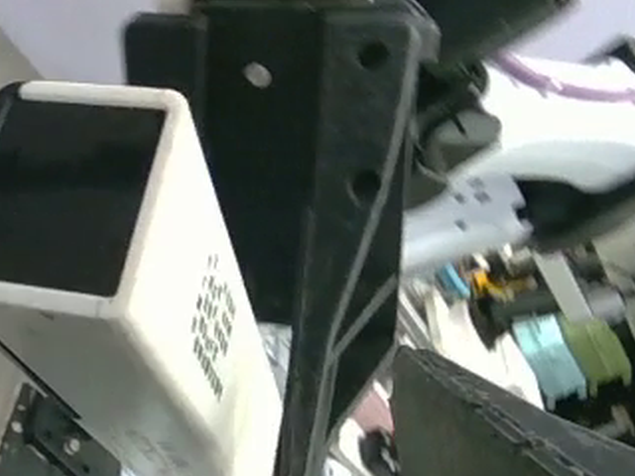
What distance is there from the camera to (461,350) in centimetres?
156.7

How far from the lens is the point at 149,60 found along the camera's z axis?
0.225 metres

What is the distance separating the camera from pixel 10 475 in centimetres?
51.3

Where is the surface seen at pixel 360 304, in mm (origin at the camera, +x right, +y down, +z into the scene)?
(10, 17, 218)

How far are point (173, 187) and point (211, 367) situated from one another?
0.035m

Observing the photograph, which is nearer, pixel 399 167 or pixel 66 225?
pixel 66 225

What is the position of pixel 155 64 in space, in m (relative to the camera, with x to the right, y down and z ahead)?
(-0.043, -0.046, 0.225)

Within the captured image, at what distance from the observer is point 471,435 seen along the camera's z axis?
0.115 meters

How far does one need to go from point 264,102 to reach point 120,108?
0.134 meters

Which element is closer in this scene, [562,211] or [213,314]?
[213,314]

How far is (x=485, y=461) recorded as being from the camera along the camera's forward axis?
0.363 feet

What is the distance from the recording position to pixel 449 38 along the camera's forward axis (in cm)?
30.1

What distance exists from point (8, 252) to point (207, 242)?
2.9 centimetres

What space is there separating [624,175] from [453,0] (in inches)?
11.51

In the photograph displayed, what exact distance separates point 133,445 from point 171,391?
0.107ft

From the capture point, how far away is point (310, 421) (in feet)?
0.646

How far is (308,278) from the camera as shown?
21.0 cm

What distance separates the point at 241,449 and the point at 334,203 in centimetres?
8.2

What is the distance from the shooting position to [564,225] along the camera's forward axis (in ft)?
1.925

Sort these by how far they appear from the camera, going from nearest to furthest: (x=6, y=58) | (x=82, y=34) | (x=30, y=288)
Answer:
(x=30, y=288), (x=6, y=58), (x=82, y=34)

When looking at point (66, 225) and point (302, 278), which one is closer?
point (66, 225)

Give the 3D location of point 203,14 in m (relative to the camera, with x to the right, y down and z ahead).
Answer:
(-0.031, -0.060, 0.228)

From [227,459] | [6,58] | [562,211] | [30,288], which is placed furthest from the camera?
[6,58]
